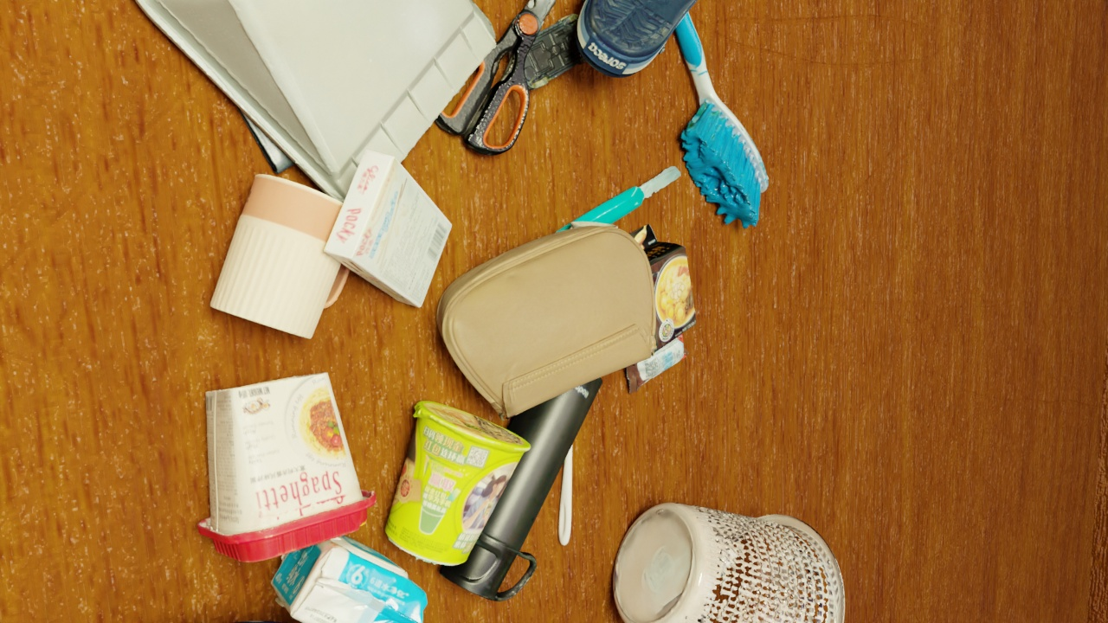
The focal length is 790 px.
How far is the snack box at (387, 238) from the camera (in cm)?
65.6
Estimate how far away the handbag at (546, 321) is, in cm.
75.7
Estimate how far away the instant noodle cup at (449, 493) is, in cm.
72.4
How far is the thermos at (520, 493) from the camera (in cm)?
80.4
